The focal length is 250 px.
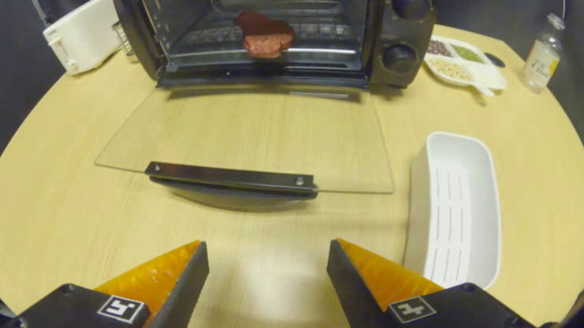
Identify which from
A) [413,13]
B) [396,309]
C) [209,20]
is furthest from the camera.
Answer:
[209,20]

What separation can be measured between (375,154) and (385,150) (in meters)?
0.01

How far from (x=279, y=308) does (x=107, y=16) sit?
0.68 meters

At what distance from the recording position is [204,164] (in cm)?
24.7

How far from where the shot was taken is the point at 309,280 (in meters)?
0.17

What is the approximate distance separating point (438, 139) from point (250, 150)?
0.610ft

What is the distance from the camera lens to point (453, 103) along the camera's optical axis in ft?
0.96

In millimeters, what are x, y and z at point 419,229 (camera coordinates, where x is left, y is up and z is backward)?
(-99, -60, -173)

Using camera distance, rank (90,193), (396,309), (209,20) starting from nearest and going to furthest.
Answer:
(396,309) → (90,193) → (209,20)

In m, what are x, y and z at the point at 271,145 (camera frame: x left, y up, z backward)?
(0.020, 0.022, -0.259)

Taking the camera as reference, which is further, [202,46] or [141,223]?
[202,46]

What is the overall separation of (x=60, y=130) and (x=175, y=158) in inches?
11.38

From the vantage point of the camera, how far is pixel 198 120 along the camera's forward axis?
0.947 ft

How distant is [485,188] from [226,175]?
0.762 ft

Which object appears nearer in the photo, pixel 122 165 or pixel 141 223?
pixel 141 223

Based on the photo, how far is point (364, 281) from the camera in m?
0.10

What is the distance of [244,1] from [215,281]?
1.704ft

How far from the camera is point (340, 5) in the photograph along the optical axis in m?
0.38

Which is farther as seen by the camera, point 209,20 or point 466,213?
point 209,20

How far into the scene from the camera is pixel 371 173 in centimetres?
23.3

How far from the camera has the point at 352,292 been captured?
0.10 m

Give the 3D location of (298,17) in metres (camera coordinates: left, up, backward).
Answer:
(-0.017, 0.283, -0.363)

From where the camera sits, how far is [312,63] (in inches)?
11.13
